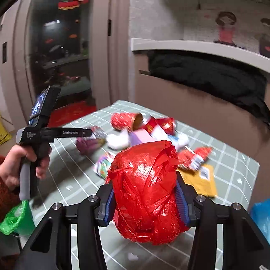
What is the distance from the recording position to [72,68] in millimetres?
1605

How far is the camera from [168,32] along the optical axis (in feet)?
2.735

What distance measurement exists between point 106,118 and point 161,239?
1.439ft

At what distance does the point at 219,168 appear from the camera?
25.0 cm

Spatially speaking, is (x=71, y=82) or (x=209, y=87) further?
(x=71, y=82)

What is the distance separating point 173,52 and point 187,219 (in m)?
0.701

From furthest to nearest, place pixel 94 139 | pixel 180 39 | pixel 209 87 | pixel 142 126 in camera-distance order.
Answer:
pixel 180 39, pixel 209 87, pixel 142 126, pixel 94 139

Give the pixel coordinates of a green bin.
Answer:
(17, 220)

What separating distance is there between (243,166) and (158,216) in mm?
313

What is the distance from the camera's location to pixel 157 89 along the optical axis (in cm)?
76.7

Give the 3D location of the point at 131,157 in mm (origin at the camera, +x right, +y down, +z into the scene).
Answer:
(-3, 20, 112)

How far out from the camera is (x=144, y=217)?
0.257 feet

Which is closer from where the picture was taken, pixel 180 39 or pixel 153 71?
pixel 153 71

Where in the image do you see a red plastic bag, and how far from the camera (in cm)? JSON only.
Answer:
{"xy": [145, 187], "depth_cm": 8.9}

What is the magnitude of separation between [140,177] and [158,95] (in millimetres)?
751

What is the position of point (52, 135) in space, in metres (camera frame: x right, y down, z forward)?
(-0.141, -0.002, 0.184)

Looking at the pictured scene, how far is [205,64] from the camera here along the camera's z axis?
16.80 inches

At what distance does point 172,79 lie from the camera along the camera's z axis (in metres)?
0.622

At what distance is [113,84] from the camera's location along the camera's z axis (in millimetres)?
905
